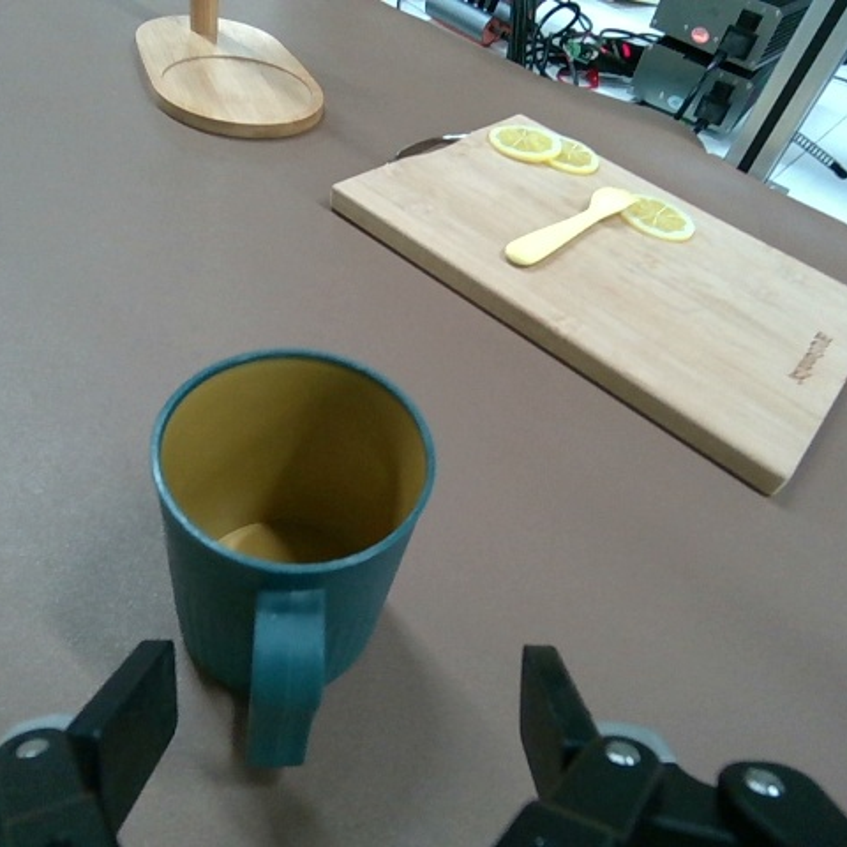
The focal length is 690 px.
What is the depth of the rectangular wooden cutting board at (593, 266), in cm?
45.6
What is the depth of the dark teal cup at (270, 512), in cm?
23.9
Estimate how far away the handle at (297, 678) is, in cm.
17.2
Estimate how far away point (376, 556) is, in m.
0.180
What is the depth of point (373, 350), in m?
0.380
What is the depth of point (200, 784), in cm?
22.1
